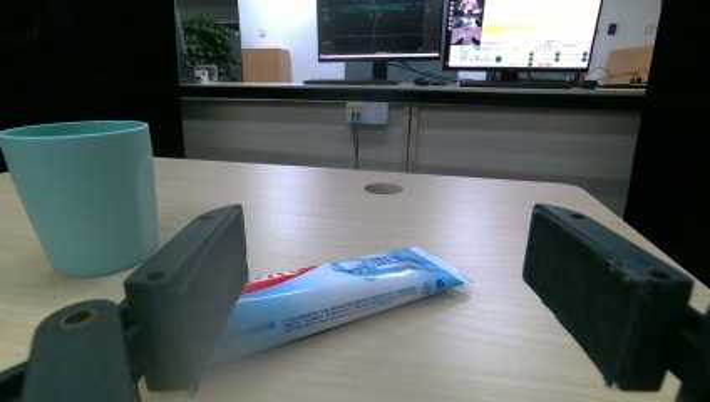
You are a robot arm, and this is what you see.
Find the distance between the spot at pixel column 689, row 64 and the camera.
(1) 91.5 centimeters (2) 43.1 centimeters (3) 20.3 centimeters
(1) 91.5 centimeters
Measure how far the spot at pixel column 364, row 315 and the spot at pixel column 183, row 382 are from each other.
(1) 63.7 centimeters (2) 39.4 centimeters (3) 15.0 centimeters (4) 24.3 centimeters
(3) 15.0 centimeters
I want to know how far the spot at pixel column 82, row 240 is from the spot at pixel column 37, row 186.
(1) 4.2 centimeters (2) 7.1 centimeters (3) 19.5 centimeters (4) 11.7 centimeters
(1) 4.2 centimeters
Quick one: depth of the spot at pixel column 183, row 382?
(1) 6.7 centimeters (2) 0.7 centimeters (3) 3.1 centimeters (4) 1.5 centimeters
(1) 6.7 centimeters
